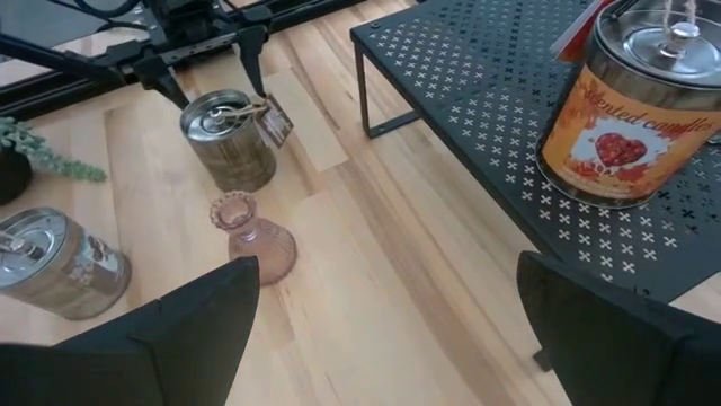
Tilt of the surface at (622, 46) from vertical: 81 degrees
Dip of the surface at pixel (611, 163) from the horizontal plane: 87 degrees
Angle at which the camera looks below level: 56 degrees
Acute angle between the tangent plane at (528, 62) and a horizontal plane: 0 degrees
